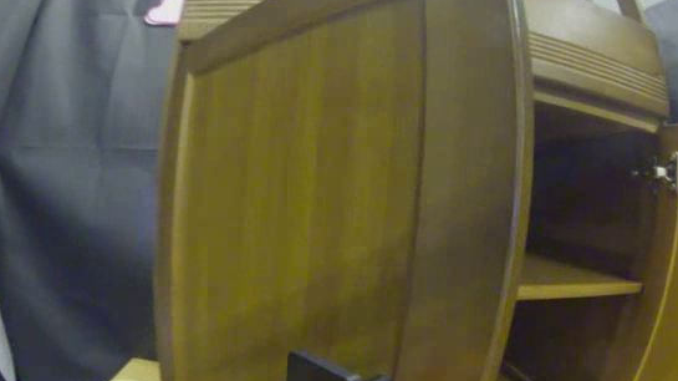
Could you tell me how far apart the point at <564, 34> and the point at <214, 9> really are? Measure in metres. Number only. 0.378
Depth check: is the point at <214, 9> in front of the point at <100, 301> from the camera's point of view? yep
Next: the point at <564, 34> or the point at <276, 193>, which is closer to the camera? point at <276, 193>
